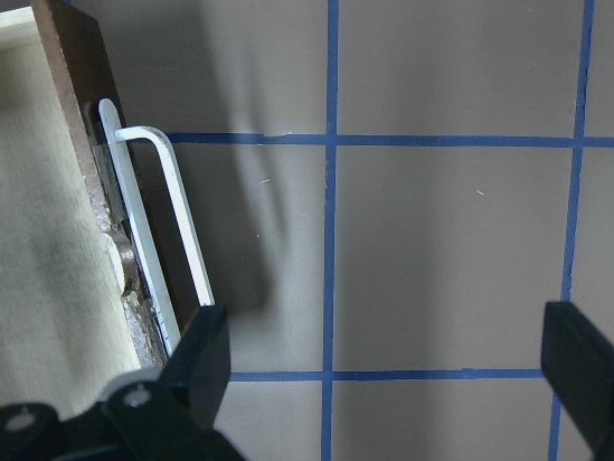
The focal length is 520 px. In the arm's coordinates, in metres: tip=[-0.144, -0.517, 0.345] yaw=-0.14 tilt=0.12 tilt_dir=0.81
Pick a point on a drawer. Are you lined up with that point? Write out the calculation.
Drawer: at (36, 259)
Going straight down, the gripper lands at: (342, 191)
Error right in the image ≈ -0.229 m
Error up in the image ≈ -0.033 m
Image right, in the arm's axes = (cos(yaw), sin(yaw)) = (cos(-0.14), sin(-0.14)) = (0.990, -0.140)
Image up, in the arm's axes = (-sin(yaw), cos(yaw)) = (0.140, 0.990)
Move = error right × image right + error up × image up = -0.229 × (0.990, -0.140) + (-0.033) × (0.140, 0.990) = (-0.231, -0.001) m
Target = tip + move = (-0.144, -0.517) + (-0.231, -0.001) = (-0.375, -0.518) m
Length of the move = √((-0.231)² + (-0.001)²) = 0.231 m
Lined up (within 0.02 m)? 0.231 ≥ 0.02, so no
